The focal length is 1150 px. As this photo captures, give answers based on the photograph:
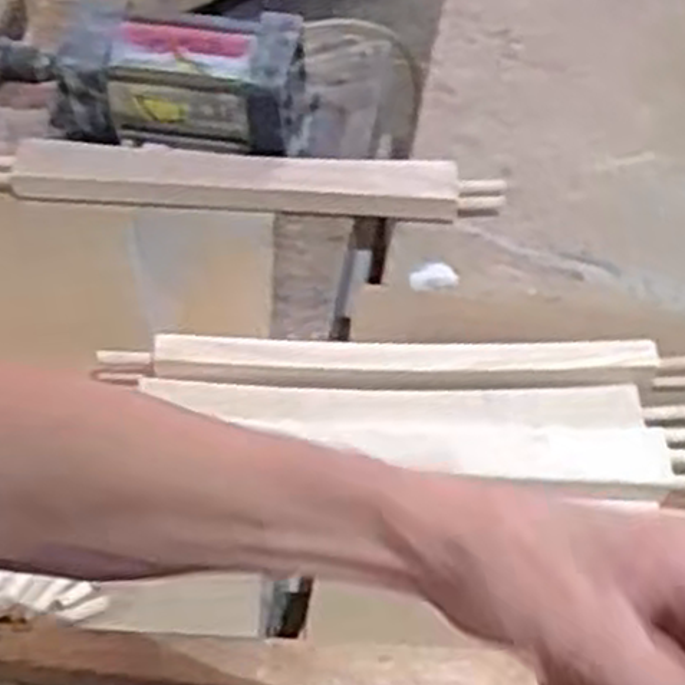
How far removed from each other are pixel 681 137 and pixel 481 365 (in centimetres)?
35.1

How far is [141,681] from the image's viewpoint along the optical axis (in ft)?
2.273

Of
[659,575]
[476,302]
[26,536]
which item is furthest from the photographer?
[476,302]

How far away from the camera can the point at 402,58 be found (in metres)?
1.128

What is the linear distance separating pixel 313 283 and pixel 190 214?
12.3cm

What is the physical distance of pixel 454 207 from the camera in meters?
0.968

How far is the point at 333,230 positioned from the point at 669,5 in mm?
459

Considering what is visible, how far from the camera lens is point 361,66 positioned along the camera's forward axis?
1.088 m

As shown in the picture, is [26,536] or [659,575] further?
[26,536]

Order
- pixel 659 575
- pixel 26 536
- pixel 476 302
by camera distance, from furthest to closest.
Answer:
pixel 476 302 > pixel 26 536 > pixel 659 575

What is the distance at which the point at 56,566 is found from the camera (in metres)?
0.460

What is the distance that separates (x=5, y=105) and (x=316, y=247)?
318 mm

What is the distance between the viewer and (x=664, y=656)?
360 mm

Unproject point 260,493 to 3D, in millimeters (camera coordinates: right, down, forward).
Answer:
(-30, 56, 419)

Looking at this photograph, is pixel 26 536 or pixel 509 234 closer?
pixel 26 536

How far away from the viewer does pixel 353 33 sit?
3.581 ft

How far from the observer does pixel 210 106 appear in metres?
0.967

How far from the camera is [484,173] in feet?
3.345

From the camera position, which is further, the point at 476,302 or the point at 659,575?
the point at 476,302

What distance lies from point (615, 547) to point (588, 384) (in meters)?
0.473

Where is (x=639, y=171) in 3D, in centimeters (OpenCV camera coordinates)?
(26.3, -15.0, 101.6)

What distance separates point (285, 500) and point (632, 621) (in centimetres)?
13.2

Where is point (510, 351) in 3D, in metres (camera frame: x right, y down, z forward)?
(0.124, 0.007, 0.843)
